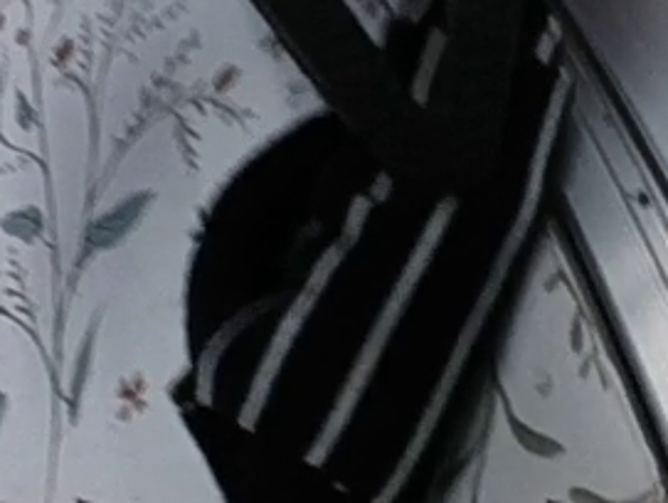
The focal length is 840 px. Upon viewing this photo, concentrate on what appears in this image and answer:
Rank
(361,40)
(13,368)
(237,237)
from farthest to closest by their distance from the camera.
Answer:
(13,368)
(237,237)
(361,40)

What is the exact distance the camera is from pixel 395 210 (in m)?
0.135

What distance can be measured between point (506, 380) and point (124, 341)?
0.095 metres

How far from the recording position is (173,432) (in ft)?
0.579

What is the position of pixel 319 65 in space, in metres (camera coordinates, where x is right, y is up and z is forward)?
(-0.002, 0.028, 0.125)

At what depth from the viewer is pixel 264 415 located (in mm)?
128

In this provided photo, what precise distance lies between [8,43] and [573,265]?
0.219m

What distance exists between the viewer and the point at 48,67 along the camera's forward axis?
253 millimetres

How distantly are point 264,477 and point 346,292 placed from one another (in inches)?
1.25

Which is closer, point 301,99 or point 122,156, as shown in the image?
point 301,99

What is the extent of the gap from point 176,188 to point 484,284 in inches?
3.67

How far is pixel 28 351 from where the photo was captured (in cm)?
21.3

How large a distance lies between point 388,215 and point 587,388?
4.3 cm

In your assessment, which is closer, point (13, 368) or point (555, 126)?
point (555, 126)

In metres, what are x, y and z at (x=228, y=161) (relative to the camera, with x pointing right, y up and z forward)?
(-0.025, 0.021, 0.194)

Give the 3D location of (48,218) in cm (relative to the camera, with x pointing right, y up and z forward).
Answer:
(-8.0, 0.8, 22.6)

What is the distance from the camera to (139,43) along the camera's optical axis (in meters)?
0.229

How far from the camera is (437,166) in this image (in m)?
0.133

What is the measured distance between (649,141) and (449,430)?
60 millimetres

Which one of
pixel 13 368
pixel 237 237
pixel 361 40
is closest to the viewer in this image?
pixel 361 40

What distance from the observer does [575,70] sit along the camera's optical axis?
151mm

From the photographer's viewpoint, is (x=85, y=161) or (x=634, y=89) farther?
(x=85, y=161)

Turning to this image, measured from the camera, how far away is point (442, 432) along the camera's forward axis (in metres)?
0.140
